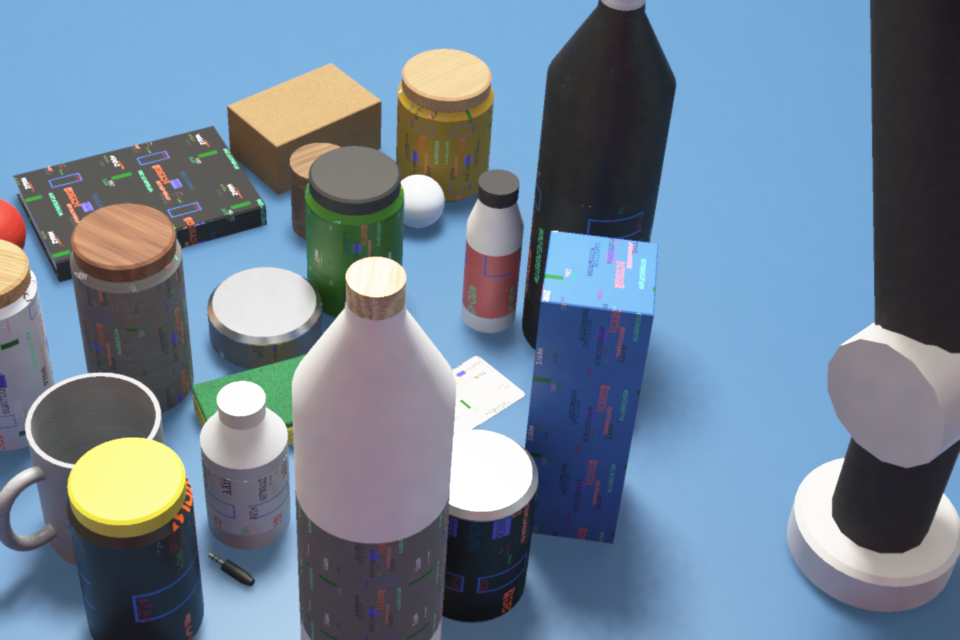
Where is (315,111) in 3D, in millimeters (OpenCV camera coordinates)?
(-139, -176, 1328)

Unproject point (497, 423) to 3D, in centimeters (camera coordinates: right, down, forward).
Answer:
(1.3, 7.5, 114.7)

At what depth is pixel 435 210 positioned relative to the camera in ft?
4.206

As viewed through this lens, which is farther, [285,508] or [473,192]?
[473,192]

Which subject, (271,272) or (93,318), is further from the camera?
(271,272)

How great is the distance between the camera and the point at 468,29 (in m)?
1.528

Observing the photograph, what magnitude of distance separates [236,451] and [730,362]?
0.409 metres

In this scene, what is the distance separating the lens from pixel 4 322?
1.019 meters

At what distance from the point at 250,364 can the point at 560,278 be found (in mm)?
314

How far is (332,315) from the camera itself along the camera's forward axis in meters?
1.211

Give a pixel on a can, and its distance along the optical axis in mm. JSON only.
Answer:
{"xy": [488, 526], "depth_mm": 947}

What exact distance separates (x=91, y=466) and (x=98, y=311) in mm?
170

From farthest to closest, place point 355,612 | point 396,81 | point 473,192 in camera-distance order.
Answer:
1. point 396,81
2. point 473,192
3. point 355,612

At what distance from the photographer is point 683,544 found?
1.074 metres

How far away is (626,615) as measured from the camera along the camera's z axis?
102.8cm

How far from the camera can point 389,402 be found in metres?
0.806

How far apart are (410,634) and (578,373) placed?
0.613 ft

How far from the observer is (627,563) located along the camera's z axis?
41.72 inches

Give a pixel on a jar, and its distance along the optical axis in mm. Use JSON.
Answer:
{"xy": [445, 120], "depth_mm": 1267}
